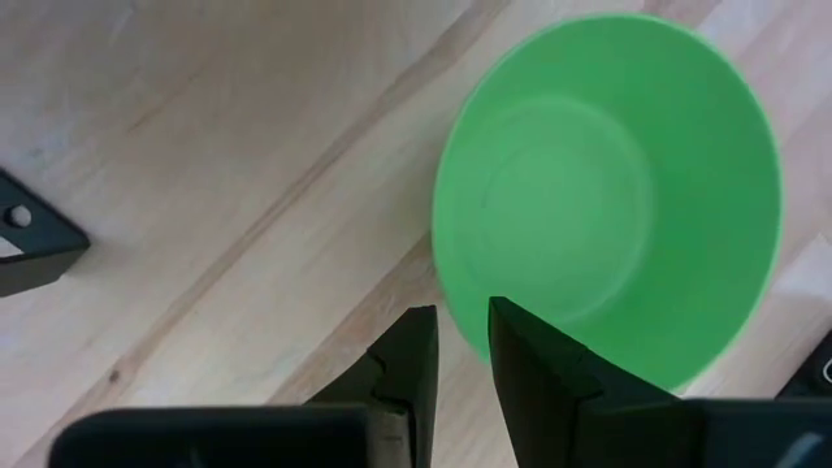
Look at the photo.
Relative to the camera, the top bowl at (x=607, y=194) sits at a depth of 18.3 centimetres.
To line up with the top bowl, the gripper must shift right.
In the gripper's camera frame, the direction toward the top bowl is up.
